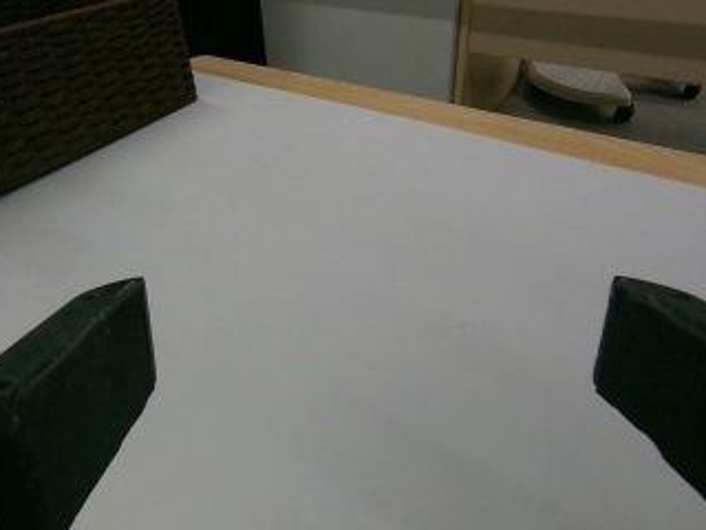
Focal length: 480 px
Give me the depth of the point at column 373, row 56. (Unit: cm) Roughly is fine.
Around 153 cm.
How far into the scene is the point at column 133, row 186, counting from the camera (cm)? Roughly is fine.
Around 41 cm.
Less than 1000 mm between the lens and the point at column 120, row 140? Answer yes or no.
Yes.
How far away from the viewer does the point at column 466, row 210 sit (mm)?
Around 355 mm.
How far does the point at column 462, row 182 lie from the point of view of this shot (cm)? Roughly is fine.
Around 38 cm.
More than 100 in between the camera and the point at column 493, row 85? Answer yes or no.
No.
